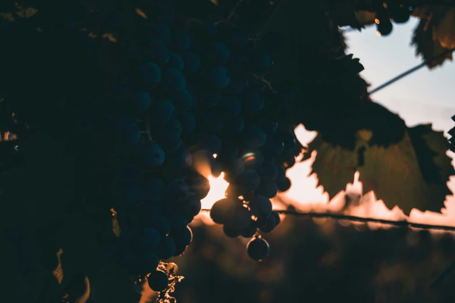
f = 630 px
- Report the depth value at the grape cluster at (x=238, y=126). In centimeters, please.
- 39.9 cm
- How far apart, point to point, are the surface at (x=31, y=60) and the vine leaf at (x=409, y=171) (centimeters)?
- 30.1 cm
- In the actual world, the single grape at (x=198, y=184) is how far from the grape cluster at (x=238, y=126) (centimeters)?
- 4.4 cm
